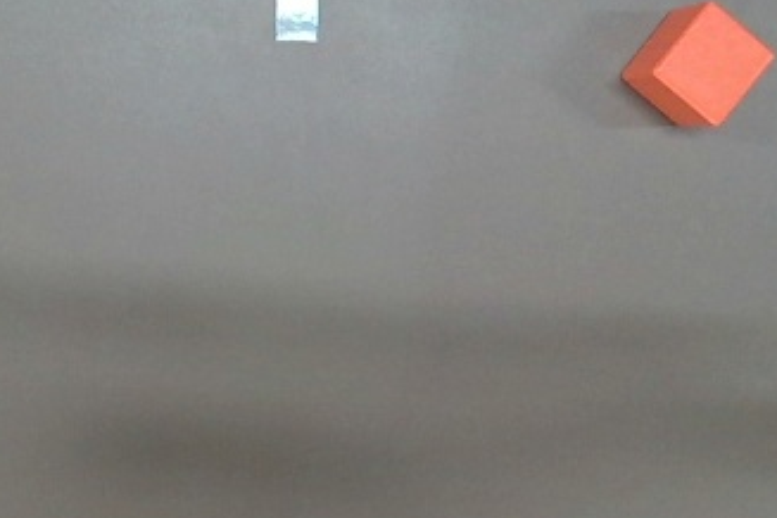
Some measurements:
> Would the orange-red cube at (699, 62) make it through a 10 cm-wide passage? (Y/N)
Y
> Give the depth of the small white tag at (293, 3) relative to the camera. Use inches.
The small white tag at (293, 3) is at a depth of 21.2 in.
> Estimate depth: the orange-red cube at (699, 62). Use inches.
From the lens, the orange-red cube at (699, 62) is about 19.7 in away.
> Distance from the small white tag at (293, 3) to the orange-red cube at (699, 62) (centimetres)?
Taking depth into account, the orange-red cube at (699, 62) and the small white tag at (293, 3) are 22.9 cm apart.
